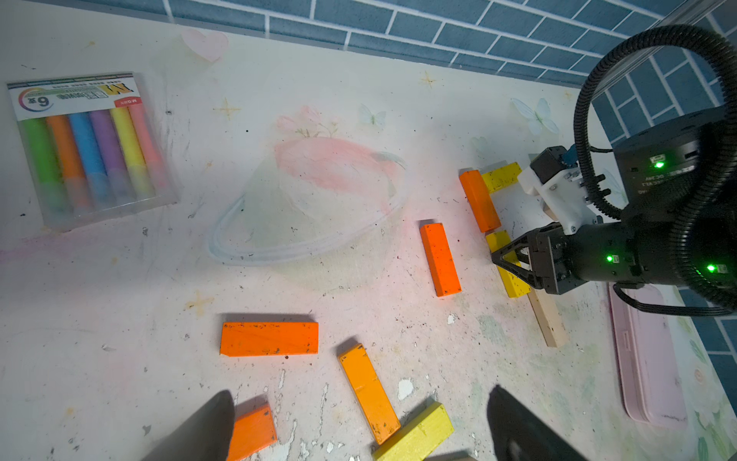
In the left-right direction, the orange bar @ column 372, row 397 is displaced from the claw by 1.2 cm right.
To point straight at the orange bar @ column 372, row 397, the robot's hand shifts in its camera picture down.
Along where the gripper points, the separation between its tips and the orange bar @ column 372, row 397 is 10.6 cm.
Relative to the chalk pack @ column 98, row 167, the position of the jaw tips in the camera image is lower.
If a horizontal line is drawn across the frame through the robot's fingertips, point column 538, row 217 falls above it.
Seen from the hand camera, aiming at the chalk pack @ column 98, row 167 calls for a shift up.
